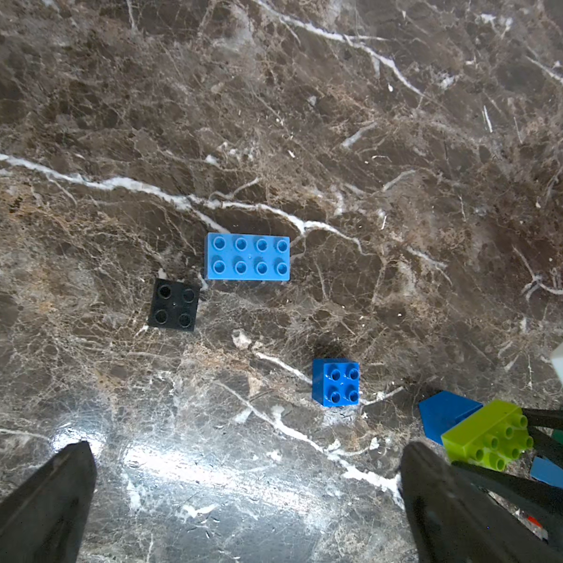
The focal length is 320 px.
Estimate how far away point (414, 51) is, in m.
0.304
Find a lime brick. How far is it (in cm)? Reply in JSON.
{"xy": [490, 440], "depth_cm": 23.0}
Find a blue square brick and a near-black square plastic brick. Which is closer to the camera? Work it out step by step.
Blue square brick: pixel (446, 409), depth ≈ 27.3 cm
Near-black square plastic brick: pixel (174, 301), depth ≈ 22.0 cm
Comparison: 22.0 < 27.3
Closer to the camera: near-black square plastic brick
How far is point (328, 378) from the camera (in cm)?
24.8
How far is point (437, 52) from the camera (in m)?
0.311
